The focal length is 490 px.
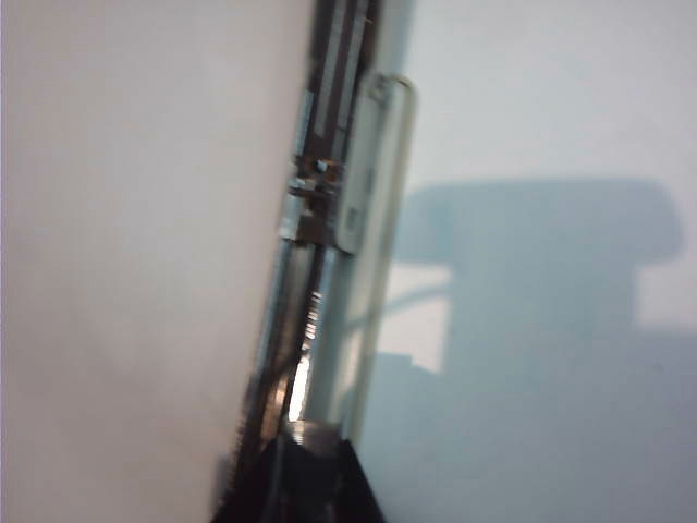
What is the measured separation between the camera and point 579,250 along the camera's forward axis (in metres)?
0.15

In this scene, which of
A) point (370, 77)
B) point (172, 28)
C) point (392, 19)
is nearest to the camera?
point (370, 77)

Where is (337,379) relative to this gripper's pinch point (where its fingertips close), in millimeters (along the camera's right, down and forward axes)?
(3, 1, 61)

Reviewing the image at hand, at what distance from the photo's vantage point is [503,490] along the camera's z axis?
149 mm

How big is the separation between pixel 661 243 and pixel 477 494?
3.61 inches

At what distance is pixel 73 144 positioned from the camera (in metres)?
0.20

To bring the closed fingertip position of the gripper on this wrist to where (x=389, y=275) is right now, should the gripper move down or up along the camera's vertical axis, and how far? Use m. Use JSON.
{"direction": "up", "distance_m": 0.032}

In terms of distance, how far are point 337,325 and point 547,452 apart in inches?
2.86

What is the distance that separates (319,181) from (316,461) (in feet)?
0.24

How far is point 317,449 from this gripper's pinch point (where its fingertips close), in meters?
0.003

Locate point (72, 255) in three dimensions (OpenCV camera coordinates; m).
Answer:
(-0.110, -0.002, 0.194)

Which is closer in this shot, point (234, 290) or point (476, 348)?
point (476, 348)

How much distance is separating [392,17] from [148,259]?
0.401 ft

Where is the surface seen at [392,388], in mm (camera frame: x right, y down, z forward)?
(12, 41, 160)

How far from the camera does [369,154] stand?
151mm

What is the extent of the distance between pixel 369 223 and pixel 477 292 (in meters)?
0.04

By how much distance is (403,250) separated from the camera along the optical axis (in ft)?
0.53

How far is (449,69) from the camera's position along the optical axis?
162mm

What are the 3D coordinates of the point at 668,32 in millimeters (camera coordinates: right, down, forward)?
(93, -68, 147)

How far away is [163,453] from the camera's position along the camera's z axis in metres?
0.18

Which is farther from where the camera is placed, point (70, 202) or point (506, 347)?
point (70, 202)

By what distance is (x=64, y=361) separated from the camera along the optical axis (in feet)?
0.63

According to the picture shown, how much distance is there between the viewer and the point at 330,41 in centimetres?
14.1

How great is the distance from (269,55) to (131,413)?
0.14 meters

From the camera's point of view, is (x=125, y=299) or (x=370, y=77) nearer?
(x=370, y=77)

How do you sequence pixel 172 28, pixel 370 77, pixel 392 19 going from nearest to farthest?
pixel 370 77, pixel 392 19, pixel 172 28

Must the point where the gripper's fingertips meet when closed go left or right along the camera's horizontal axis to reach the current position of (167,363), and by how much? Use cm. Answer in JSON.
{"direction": "left", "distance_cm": 5.9}
